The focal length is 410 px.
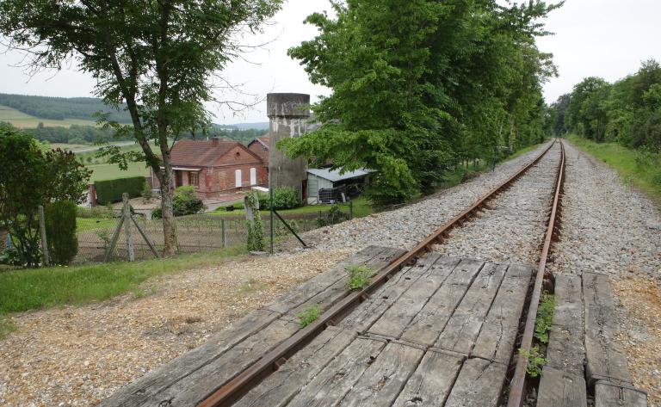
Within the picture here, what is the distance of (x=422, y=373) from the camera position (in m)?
3.38

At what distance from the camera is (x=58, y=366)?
12.5 feet

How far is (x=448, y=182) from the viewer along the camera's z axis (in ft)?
77.4

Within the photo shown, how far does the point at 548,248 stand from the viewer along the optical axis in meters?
7.02

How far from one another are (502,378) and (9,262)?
39.3 feet

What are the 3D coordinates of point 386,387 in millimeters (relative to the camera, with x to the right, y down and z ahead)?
(432, 1435, 3209)

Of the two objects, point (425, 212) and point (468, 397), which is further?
point (425, 212)

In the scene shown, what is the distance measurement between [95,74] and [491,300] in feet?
38.8

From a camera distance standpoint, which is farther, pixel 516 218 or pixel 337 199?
pixel 337 199

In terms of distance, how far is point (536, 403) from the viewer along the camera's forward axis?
10.1 feet

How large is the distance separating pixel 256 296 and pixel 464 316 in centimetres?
262

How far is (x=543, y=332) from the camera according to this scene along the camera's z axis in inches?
161

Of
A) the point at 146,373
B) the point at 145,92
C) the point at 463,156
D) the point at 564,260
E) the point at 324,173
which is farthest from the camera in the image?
the point at 324,173

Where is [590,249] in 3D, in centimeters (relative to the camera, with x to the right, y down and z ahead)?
(461, 82, 729)

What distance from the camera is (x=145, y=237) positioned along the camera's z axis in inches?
396

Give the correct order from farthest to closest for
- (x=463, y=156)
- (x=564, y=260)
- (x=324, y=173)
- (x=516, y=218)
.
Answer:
(x=324, y=173), (x=463, y=156), (x=516, y=218), (x=564, y=260)

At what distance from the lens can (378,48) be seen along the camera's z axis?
1563 cm

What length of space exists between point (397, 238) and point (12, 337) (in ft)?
20.1

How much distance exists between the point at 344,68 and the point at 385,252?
10428 millimetres

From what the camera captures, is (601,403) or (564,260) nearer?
(601,403)

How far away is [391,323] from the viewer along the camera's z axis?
4328mm

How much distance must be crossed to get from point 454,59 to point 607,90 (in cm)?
6363

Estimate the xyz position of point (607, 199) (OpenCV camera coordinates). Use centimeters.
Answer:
(924, -14, 1375)
